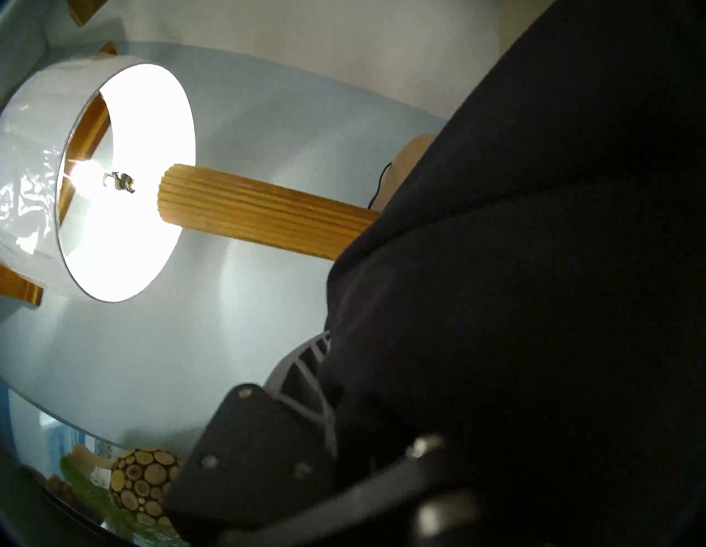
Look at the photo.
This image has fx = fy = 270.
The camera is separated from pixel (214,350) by 0.748 m.
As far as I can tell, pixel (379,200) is 0.615 m from the camera.
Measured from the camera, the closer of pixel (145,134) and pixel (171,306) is pixel (145,134).
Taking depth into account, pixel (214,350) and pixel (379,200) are 0.624 m apart.
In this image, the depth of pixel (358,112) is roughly 1.073 m.
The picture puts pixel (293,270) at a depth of 0.858 m.
